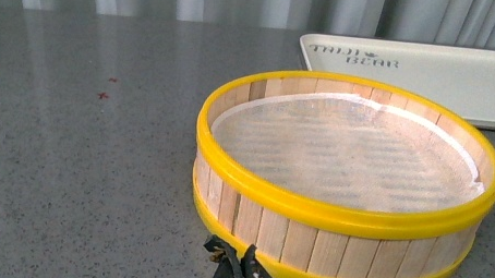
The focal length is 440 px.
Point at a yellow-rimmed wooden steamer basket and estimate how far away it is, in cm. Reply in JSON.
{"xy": [361, 189], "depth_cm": 32.4}
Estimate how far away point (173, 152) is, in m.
0.406
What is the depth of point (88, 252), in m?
0.293
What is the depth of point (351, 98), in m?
0.415
